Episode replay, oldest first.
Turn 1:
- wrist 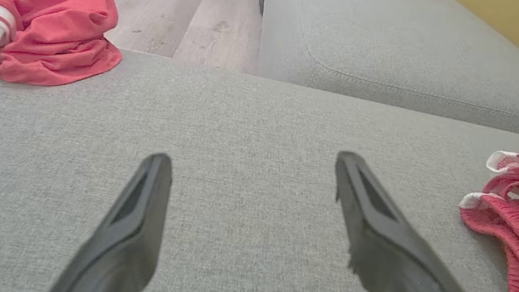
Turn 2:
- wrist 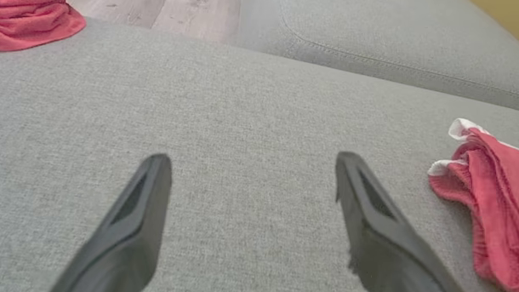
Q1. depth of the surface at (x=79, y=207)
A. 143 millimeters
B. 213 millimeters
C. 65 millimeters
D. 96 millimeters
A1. B. 213 millimeters

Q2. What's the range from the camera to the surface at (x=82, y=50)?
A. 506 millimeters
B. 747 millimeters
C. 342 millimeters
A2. C. 342 millimeters

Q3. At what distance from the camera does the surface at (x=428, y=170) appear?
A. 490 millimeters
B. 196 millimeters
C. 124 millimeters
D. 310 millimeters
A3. D. 310 millimeters

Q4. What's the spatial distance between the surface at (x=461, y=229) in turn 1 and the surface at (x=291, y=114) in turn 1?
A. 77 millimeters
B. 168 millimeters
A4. B. 168 millimeters

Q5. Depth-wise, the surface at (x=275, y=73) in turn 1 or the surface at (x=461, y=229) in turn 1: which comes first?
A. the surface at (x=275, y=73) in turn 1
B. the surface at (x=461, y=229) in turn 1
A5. B. the surface at (x=461, y=229) in turn 1

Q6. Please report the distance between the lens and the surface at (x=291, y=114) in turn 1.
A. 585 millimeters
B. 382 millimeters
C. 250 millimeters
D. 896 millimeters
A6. B. 382 millimeters

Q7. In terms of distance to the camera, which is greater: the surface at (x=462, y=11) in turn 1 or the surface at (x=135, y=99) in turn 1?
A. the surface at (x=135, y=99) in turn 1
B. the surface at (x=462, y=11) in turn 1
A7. B. the surface at (x=462, y=11) in turn 1

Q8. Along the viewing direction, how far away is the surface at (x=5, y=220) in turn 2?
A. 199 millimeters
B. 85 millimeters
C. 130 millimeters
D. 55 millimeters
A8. A. 199 millimeters

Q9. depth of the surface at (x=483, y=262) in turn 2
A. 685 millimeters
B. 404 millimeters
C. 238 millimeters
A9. C. 238 millimeters

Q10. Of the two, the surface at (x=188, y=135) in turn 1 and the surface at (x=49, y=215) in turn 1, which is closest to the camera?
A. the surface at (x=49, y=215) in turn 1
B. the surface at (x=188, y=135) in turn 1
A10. A. the surface at (x=49, y=215) in turn 1

